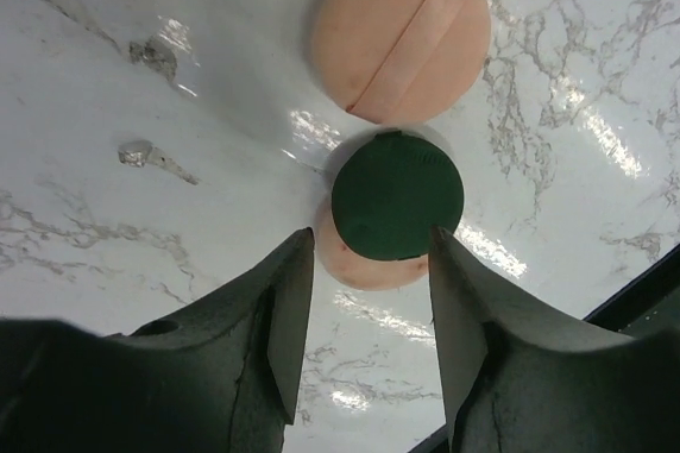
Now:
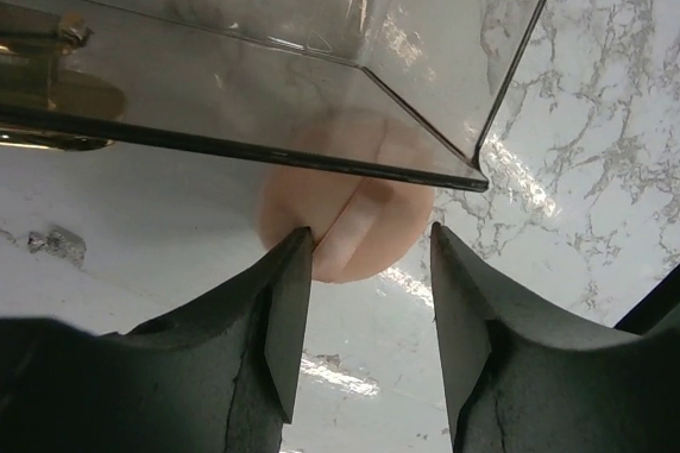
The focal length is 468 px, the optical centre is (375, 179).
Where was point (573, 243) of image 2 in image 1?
[655, 121]
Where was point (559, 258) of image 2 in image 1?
[637, 138]
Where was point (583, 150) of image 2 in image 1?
[672, 7]
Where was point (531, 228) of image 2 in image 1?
[608, 98]
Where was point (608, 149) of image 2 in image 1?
out of view
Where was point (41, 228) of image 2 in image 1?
[138, 40]
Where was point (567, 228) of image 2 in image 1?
[649, 103]
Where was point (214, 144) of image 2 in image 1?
moved
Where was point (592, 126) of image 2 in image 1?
out of view
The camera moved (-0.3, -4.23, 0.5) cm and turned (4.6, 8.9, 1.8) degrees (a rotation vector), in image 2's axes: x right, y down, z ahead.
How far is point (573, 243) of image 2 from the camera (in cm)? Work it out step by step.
In image 1: (655, 121)
Lens distortion: small
With the camera's turn undone = (655, 121) rotated by (-4.6, -8.9, -1.8) degrees = (561, 155)
Parallax in y = 155 − 243 = -88 px
Pixels from centre = 155 − 179 = -24 px
Depth = (focal length × move down − pixels from centre × move ahead) ÷ parallax = (468 × (-4.23) − (-24) × 0.5) ÷ (-88) = (-1979.64 − (-12)) ÷ (-88) = -1967.64 ÷ (-88) = 22.4 cm
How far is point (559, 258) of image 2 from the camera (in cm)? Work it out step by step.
In image 1: (637, 138)
Lens distortion: small
With the camera's turn undone = (637, 138) rotated by (-4.6, -8.9, -1.8) degrees = (547, 171)
Parallax in y = 171 − 258 = -87 px
Pixels from centre = 171 − 179 = -8 px
Depth = (focal length × move down − pixels from centre × move ahead) ÷ parallax = (468 × (-4.23) − (-8) × 0.5) ÷ (-87) = (-1979.64 − (-4)) ÷ (-87) = -1975.64 ÷ (-87) = 22.7 cm
